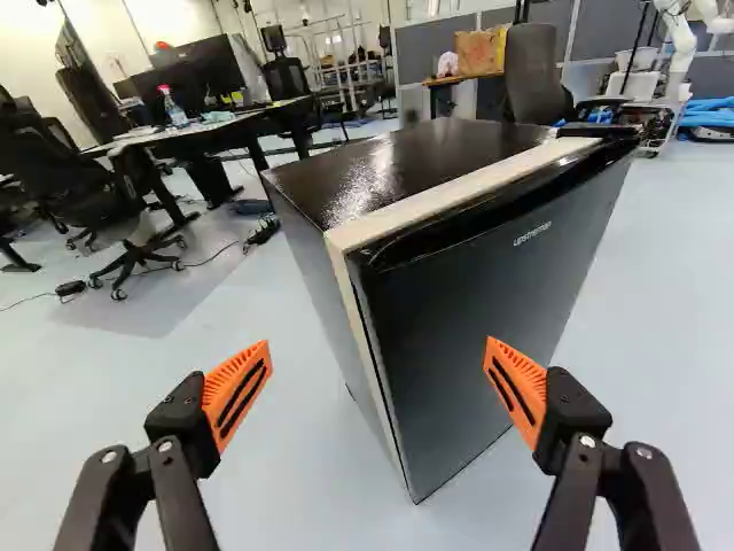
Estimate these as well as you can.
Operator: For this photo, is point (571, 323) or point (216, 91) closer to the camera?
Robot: point (571, 323)
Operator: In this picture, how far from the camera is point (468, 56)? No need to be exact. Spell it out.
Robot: two hundred thirty-two centimetres
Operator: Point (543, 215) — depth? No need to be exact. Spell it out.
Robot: thirty-four centimetres
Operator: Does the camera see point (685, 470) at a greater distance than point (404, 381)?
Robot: yep
